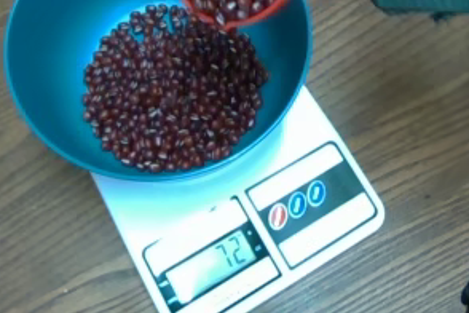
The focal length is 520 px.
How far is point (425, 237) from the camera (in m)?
0.336
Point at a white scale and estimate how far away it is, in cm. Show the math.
Location: (235, 230)
Endpoints: (135, 264), (348, 152)
Size in the image = sqrt((348 - 135)^2 + (264 - 152)^2) = 241 px
Real size ≈ 15.1 cm
Distance from the camera = focal length * real size / size in the image = 520 * 15.1 / 241 = 32.6 cm
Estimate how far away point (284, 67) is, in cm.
31.9
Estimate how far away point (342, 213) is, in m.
0.326
